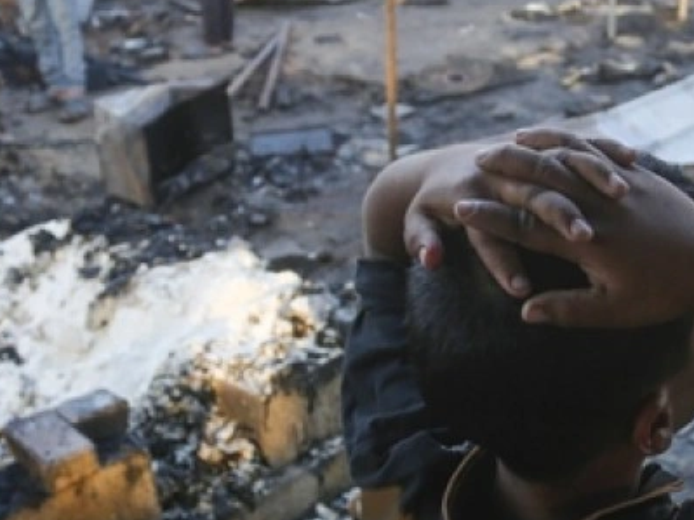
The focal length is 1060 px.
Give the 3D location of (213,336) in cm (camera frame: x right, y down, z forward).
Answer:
(-53, 32, 449)

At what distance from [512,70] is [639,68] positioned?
3.84ft

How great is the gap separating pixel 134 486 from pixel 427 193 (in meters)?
2.58

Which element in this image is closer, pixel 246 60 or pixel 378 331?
pixel 378 331

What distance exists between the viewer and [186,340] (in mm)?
4569

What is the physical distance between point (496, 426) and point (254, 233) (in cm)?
527

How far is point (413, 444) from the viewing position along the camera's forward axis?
140 cm

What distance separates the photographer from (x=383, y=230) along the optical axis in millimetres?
1588

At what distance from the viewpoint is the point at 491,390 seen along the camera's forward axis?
3.70ft

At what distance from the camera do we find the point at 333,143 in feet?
25.6

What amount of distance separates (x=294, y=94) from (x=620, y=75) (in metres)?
2.86

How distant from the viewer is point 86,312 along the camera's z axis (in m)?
5.11

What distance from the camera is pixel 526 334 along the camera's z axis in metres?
1.09

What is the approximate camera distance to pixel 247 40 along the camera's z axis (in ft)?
36.6

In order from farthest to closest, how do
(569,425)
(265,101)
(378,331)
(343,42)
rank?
(343,42) > (265,101) > (378,331) > (569,425)

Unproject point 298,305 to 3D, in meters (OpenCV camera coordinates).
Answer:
(-0.18, 0.19, 4.47)

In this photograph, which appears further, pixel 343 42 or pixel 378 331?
pixel 343 42

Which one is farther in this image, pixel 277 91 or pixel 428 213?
pixel 277 91

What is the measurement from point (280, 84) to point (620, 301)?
8.81 meters

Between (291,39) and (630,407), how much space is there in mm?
10298

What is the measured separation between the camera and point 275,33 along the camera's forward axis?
1088cm

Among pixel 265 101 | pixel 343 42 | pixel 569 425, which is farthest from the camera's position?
pixel 343 42

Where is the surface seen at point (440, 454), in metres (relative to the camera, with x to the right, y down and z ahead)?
(0.13, 0.26, 1.38)
